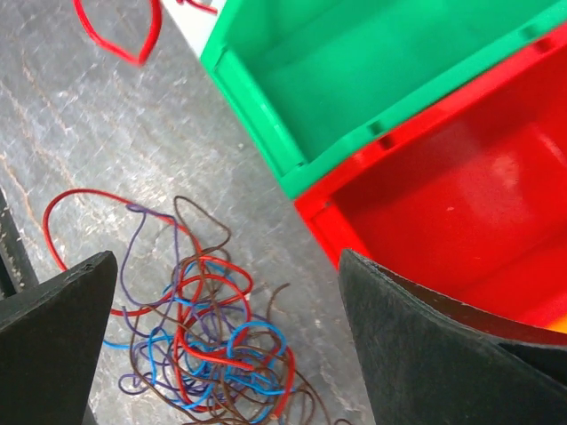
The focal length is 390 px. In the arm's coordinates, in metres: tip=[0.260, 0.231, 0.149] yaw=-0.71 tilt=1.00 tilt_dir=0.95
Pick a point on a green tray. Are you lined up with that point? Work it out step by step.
Green tray: at (326, 67)
Where the gripper would land if lowered straight down: (254, 257)
Error right in the image ≈ 0.056 m
Error up in the image ≈ 0.140 m
Image right, in the arm's axes = (cos(yaw), sin(yaw)) = (cos(-0.71), sin(-0.71)) = (0.758, -0.652)
Image up, in the arm's axes = (-sin(yaw), cos(yaw)) = (0.652, 0.758)
Move = error right · image right + error up · image up = 0.056 · (0.758, -0.652) + 0.140 · (0.652, 0.758) = (0.134, 0.070) m
New position = tip + move = (0.260, 0.231) + (0.134, 0.070) = (0.394, 0.301) m
Distance to move = √(0.134² + 0.070²) = 0.151 m
Lined up (within 0.02 m)? 0.151 ≥ 0.02, so no
